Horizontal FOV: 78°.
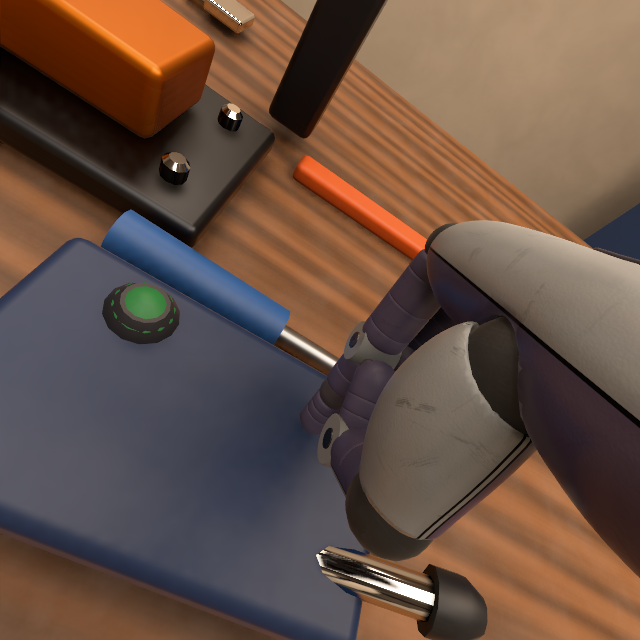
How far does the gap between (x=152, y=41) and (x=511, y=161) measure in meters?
2.511

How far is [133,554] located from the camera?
141 mm

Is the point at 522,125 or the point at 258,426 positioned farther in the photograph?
the point at 522,125

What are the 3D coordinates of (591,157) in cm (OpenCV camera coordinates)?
(151.1, -90.5, 219.2)

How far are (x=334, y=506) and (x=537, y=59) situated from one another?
97.57 inches

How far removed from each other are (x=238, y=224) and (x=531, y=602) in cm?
37.3

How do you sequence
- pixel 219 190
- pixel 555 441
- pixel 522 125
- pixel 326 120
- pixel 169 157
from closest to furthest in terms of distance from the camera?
pixel 555 441 → pixel 169 157 → pixel 219 190 → pixel 326 120 → pixel 522 125

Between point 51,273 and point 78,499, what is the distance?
9.8 centimetres

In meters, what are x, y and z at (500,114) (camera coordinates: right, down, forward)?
(0.989, -1.126, 2.158)

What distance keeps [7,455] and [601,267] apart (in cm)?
18.2

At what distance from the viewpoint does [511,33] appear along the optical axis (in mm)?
1903

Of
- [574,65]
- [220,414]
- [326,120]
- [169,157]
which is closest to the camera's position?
[220,414]

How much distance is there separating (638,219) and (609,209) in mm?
561

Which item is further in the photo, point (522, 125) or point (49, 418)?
point (522, 125)

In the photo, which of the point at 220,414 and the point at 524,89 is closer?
the point at 220,414

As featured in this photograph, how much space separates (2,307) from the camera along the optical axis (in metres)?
0.160

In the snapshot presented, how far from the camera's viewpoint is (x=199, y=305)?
20.7cm

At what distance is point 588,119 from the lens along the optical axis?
207.0cm

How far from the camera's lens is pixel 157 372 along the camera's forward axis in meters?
0.178

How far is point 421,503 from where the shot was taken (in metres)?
0.087

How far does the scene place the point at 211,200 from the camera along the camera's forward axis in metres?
0.298

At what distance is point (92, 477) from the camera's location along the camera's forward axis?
146 mm

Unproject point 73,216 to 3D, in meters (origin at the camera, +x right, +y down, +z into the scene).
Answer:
(-0.167, -0.070, 0.266)
